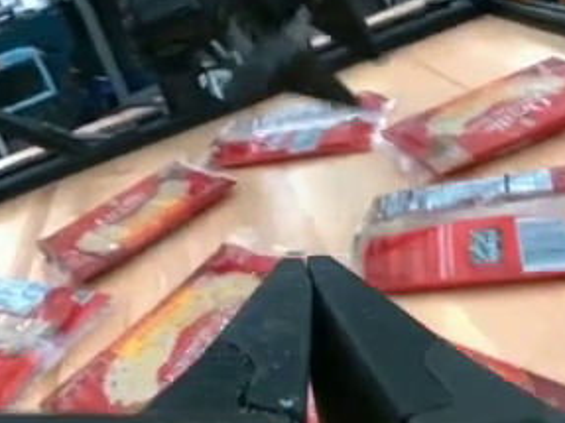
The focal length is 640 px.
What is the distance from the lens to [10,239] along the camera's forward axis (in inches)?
23.57

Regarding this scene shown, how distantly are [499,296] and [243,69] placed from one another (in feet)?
0.740

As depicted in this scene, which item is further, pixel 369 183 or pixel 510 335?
pixel 369 183

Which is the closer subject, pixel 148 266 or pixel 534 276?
pixel 534 276

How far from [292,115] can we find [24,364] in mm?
339

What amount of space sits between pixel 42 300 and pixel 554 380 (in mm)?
331

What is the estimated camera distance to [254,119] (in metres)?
0.659

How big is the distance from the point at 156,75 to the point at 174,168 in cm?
15.6

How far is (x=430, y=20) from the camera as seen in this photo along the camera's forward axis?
72.6 centimetres

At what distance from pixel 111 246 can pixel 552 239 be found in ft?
1.010

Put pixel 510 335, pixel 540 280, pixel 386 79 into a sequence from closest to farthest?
pixel 510 335 → pixel 540 280 → pixel 386 79

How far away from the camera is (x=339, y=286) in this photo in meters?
0.093

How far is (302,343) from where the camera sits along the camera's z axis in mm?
75

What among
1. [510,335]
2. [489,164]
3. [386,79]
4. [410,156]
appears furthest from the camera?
[386,79]

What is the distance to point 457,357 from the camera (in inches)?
2.84

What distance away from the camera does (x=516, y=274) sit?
13.30 inches

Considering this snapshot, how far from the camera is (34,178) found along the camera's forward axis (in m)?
0.696

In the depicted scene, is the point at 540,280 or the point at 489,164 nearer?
the point at 540,280

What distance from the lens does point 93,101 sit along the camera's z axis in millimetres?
2611

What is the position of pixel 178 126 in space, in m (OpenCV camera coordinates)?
(-0.117, -0.095, 0.704)

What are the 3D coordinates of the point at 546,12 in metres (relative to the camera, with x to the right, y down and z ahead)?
(0.255, -0.194, 0.627)

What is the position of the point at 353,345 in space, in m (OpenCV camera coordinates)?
(0.008, 0.015, 0.076)

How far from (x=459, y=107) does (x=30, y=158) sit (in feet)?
1.605
